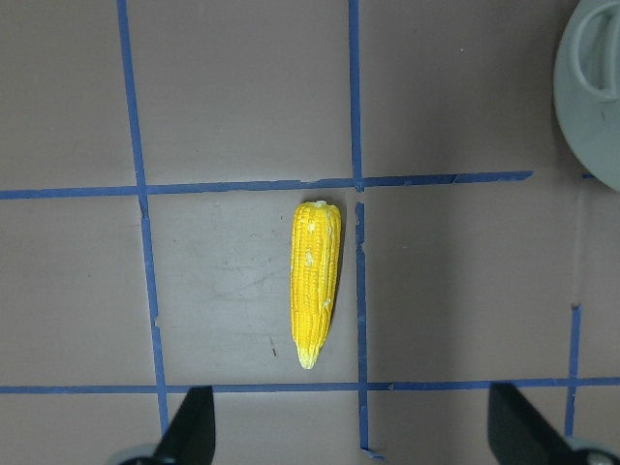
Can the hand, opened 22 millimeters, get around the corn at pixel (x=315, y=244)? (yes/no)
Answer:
no
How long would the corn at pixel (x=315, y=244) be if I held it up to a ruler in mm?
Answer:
182 millimeters
